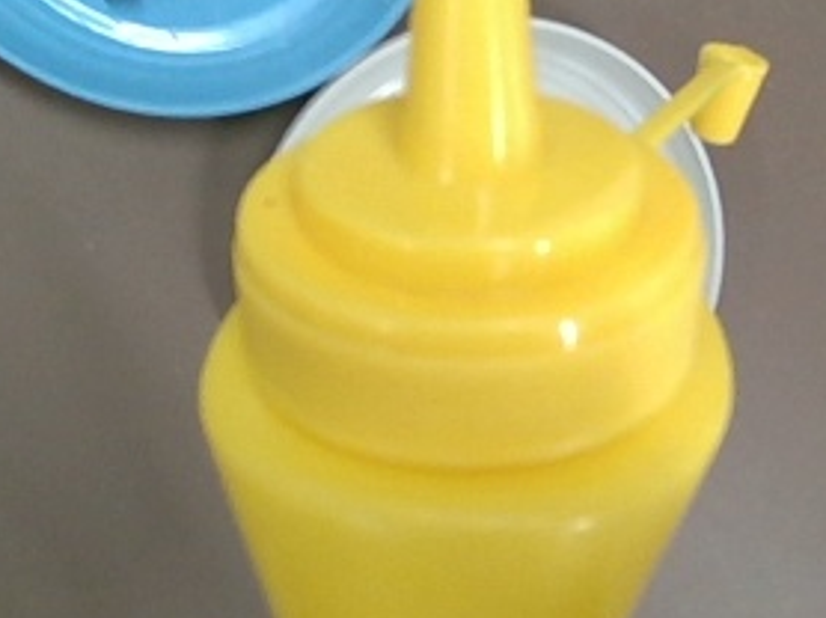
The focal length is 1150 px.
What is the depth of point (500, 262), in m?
0.079
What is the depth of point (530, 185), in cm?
8.4
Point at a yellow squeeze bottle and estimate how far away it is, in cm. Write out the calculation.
Location: (467, 387)
Opposite edges: (238, 292), (693, 488)
Size in the image = sqrt((693 - 238)**2 + (488 - 292)**2) = 495 px
True size ~ 3.7 cm
Depth = focal length * true size / size in the image = 1150 * 3.7 / 495 = 8.6 cm
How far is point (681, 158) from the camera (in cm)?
48.0
